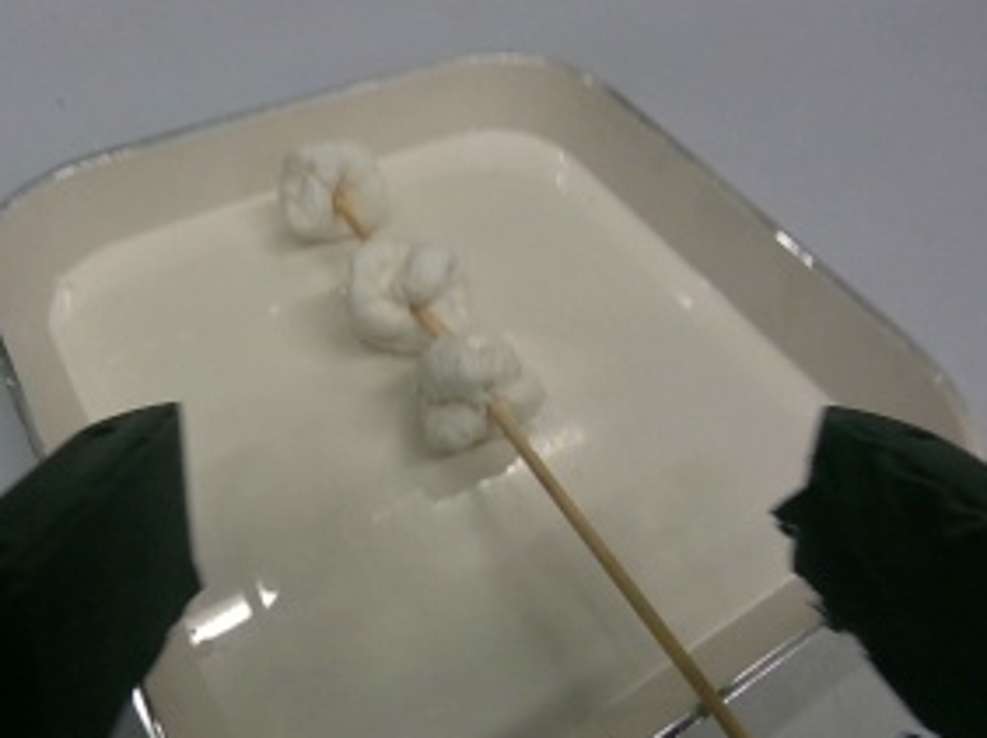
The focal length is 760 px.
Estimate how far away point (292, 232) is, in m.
0.176
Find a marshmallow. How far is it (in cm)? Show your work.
Pixel: (327, 176)
Endpoints: (281, 192), (383, 192)
Size in the image = 383 - 281 = 102 px
True size ≈ 2.3 cm
Distance = focal length * true size / size in the image = 760 * 2.3 / 102 = 17.1 cm
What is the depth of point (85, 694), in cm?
7.1
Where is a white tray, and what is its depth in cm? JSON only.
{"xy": [411, 683], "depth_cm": 12.1}
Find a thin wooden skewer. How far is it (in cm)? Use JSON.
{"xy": [498, 410], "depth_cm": 14.1}
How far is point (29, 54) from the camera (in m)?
0.212
